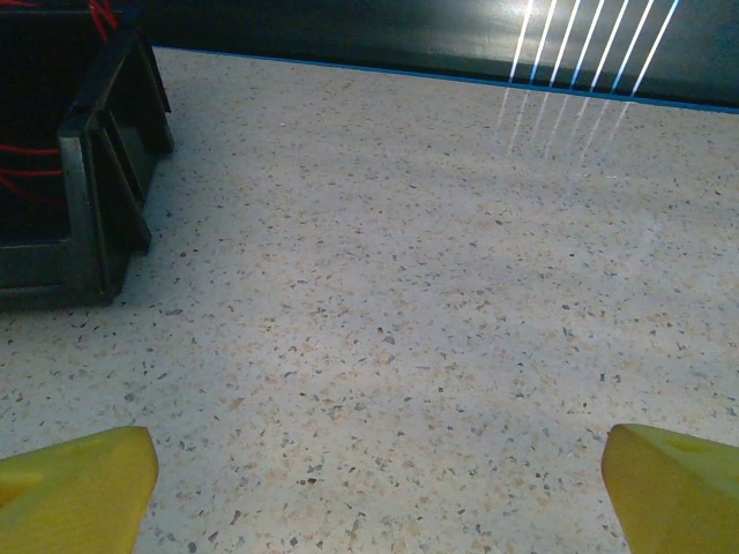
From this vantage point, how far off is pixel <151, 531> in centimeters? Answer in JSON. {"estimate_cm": 15.0}
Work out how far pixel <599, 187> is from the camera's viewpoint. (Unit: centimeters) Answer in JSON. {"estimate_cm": 29.3}
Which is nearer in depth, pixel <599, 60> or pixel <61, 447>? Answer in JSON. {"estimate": "pixel <61, 447>"}
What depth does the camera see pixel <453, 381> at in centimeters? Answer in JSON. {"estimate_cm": 19.3}
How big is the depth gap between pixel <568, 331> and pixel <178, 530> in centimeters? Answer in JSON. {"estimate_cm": 6.2}
